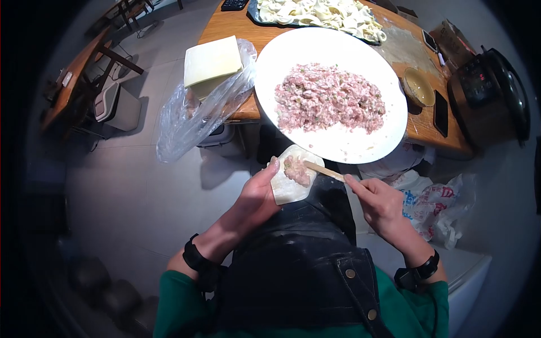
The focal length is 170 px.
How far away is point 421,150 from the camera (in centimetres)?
68.5

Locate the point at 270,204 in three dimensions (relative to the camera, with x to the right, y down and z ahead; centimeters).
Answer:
(-2.3, 4.6, 27.5)

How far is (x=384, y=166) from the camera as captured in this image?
83.0cm

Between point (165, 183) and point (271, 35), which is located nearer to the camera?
point (271, 35)

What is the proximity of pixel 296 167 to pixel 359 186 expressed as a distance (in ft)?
0.346

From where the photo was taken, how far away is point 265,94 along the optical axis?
0.292 metres

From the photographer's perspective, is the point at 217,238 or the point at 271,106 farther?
the point at 271,106

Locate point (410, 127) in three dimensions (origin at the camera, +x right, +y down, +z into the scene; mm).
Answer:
(325, -126, 349)

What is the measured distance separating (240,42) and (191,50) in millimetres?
95

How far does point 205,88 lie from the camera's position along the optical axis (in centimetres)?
25.1

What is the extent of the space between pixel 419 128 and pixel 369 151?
0.217m

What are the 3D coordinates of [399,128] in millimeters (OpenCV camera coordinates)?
(255, -105, 314)

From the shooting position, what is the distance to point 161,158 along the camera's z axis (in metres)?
0.285

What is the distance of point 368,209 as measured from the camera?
250 millimetres

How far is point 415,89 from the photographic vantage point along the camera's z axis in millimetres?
335

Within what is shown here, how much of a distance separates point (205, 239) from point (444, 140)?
2.215 ft

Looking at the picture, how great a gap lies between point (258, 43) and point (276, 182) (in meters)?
0.334

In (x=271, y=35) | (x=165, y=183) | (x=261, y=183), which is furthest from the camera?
(x=165, y=183)

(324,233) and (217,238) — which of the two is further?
(324,233)

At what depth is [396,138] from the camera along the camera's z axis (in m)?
0.310

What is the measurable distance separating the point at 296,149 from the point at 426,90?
414mm

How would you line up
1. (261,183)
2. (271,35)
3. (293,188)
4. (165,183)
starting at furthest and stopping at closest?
(165,183) → (271,35) → (293,188) → (261,183)

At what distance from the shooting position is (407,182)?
776 millimetres
